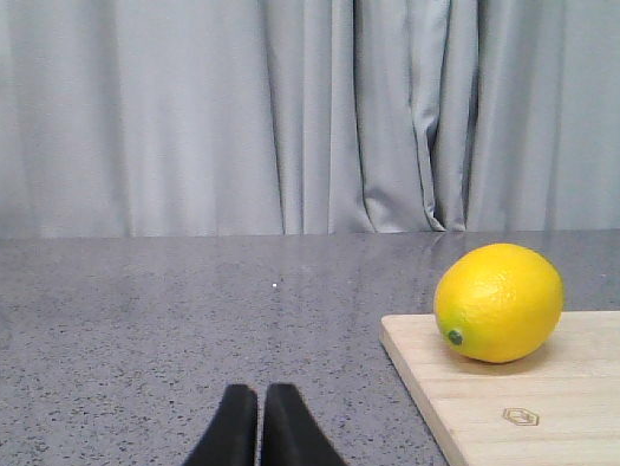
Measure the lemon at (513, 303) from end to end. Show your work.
True span ≈ 7.2 cm
Edge pixels: (435, 303), (563, 303)
Span in the image = 563 - 435 = 128 px
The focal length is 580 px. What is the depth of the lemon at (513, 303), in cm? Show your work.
Depth = focal length * true span / span in the image = 580 * 7.2 / 128 = 32.6 cm
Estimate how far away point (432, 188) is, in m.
0.723
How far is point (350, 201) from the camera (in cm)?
73.4
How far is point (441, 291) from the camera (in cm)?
35.4
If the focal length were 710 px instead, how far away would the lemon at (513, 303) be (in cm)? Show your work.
Depth = focal length * true span / span in the image = 710 * 7.2 / 128 = 39.9 cm
